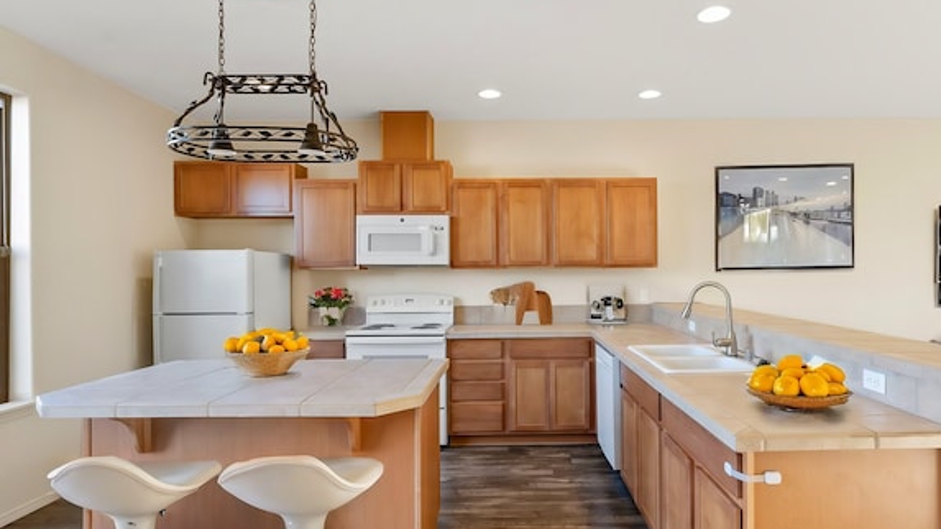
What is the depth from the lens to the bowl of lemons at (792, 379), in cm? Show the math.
Edges: (750, 373), (849, 397)
Physical size across the view ~ 32.2 cm
Size in the image = sqrt((849 - 750)**2 + (397 - 373)**2) = 102 px
Focal length ~ 540 px
Distance from the camera = focal length * physical size / size in the image = 540 * 32.2 / 102 = 170.5 cm
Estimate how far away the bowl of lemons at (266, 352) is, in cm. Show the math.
Edges: (223, 347), (310, 347)
Physical size across the view ~ 36.7 cm
Size in the image = 310 - 223 = 87 px
Distance from the camera = focal length * physical size / size in the image = 540 * 36.7 / 87 = 227.8 cm
